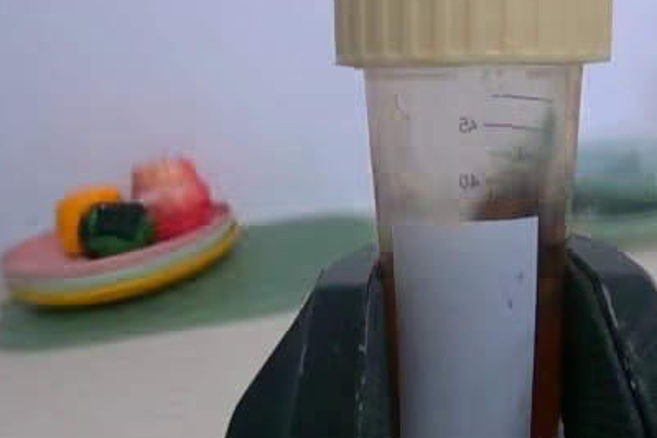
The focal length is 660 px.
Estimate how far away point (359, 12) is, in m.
0.074
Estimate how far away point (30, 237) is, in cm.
63.4
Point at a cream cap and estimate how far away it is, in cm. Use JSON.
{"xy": [466, 5], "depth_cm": 6.9}
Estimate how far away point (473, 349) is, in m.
0.079
